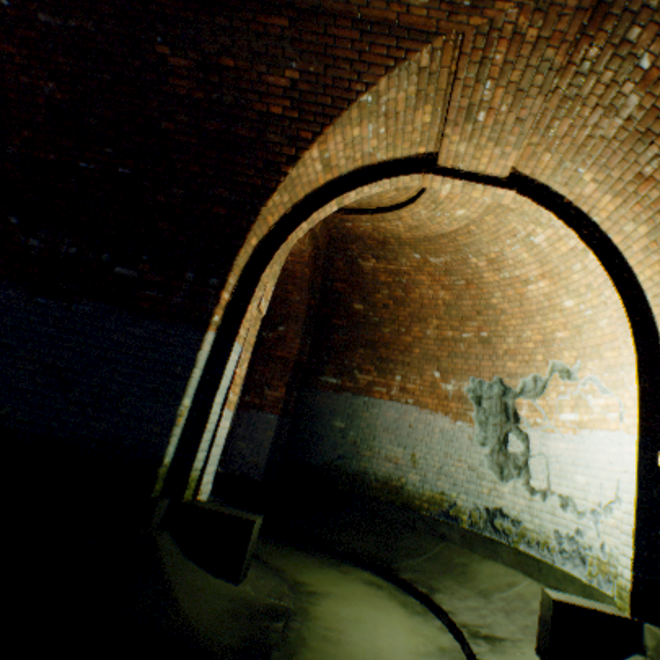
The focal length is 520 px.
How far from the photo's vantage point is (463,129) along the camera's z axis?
194 inches

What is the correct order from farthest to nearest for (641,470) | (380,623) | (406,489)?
(406,489)
(380,623)
(641,470)

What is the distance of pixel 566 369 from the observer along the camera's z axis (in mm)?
7039

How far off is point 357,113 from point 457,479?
242 inches

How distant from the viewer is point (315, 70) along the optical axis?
4.50 metres

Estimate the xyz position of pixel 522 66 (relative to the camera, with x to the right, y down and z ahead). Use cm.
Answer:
(156, -214, 389)

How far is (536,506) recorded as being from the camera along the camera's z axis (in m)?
7.20

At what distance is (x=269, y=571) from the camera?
19.4 feet

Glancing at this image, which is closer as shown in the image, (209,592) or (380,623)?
(209,592)

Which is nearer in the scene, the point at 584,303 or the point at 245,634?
the point at 245,634

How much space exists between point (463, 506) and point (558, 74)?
21.5 ft

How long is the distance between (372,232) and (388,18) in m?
4.55

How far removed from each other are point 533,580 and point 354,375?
449cm

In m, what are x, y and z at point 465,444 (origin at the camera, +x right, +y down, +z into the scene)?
(2.24, 1.83, 8.66)

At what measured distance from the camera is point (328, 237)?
903 centimetres

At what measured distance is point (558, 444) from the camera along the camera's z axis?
7.01 metres

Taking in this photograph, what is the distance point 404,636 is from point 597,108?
5149 mm

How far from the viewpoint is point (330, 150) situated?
522 cm

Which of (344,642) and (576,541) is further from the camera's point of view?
(576,541)

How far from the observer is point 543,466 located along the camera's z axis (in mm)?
7226

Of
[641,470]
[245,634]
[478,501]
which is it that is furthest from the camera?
[478,501]

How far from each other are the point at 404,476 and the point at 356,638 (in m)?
4.37

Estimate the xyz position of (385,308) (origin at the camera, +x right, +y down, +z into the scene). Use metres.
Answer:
(1.06, -0.42, 9.68)
